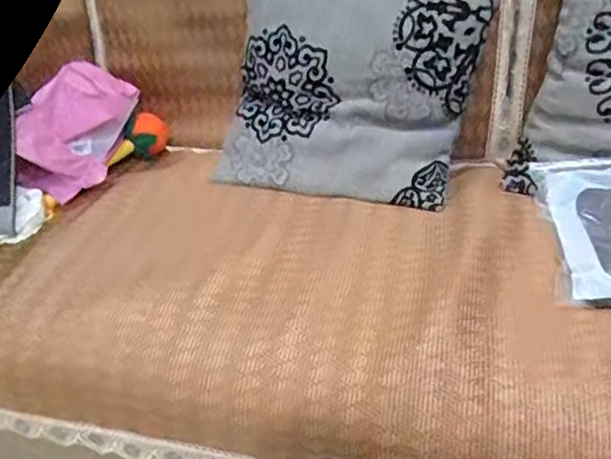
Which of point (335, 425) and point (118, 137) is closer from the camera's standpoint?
point (335, 425)

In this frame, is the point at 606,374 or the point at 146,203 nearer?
the point at 606,374

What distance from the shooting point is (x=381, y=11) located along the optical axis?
0.818m

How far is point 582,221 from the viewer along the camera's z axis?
778 millimetres

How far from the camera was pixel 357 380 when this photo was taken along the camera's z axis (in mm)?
616

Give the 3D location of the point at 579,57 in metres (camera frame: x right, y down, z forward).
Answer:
(0.371, -0.233, 0.803)

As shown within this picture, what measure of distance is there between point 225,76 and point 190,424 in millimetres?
616

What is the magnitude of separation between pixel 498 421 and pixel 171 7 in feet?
2.777

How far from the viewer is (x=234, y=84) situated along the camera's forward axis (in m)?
1.039

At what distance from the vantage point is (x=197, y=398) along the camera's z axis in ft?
2.103

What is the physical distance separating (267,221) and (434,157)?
27.1 cm

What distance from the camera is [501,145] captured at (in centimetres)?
94.6

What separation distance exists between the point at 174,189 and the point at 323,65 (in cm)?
30.0

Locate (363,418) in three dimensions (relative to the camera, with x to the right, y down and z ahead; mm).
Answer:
(58, 189, 594)

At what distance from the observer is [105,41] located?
1.055m

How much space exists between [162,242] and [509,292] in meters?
0.463

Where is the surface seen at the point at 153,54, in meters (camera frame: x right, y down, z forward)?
(-0.272, -0.313, 1.065)

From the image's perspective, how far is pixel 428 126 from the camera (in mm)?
874

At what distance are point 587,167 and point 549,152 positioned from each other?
55mm

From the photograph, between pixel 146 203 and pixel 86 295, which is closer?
pixel 86 295

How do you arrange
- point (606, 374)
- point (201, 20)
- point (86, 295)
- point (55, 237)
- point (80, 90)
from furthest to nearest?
point (201, 20)
point (80, 90)
point (55, 237)
point (86, 295)
point (606, 374)

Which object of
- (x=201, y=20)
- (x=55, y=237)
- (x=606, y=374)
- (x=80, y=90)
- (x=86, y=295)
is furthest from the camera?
(x=201, y=20)

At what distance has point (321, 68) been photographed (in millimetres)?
873
